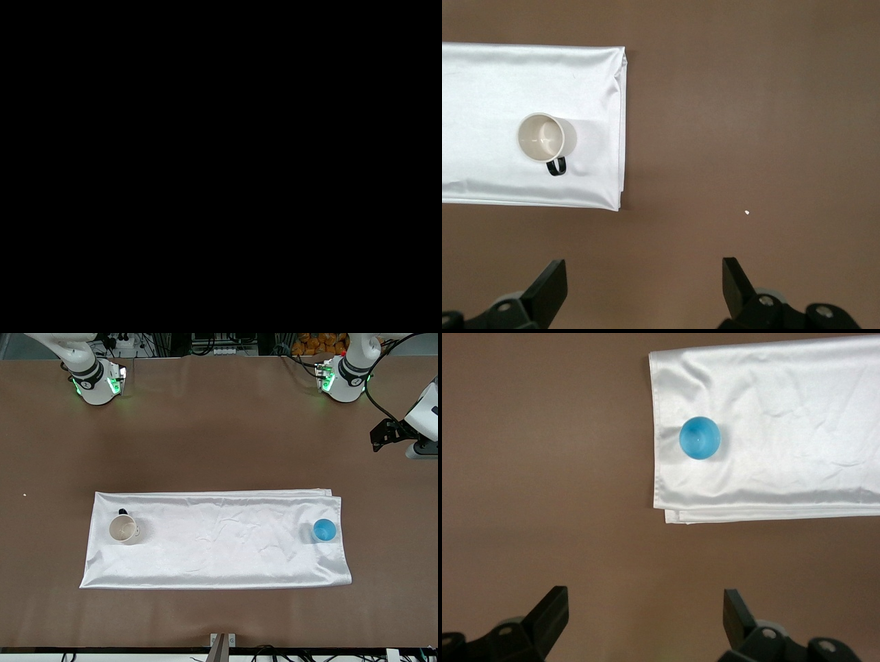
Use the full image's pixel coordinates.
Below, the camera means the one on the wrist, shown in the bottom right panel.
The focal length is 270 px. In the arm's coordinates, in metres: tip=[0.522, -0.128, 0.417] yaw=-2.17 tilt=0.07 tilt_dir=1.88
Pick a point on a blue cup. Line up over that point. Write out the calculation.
Blue cup: pixel (700, 438)
Spot straight below the gripper: (667, 501)
Offset right in the image ≈ 0.063 m
Offset up in the image ≈ 0.124 m
Image right, in the arm's axes = (cos(yaw), sin(yaw)) = (cos(-2.17), sin(-2.17)) = (-0.564, -0.826)
Image up, in the arm's axes = (-sin(yaw), cos(yaw)) = (0.826, -0.564)
Move = offset right · image right + offset up · image up = 0.063 · (-0.564, -0.826) + 0.124 · (0.826, -0.564) = (0.067, -0.122) m
Goal = tip + move = (0.522, -0.128) + (0.067, -0.122) = (0.589, -0.250) m
Distance to move = √(0.067² + (-0.122)²) = 0.139 m
Lined up to begin with (within 0.02 m)? 0.139 ≥ 0.02, so no
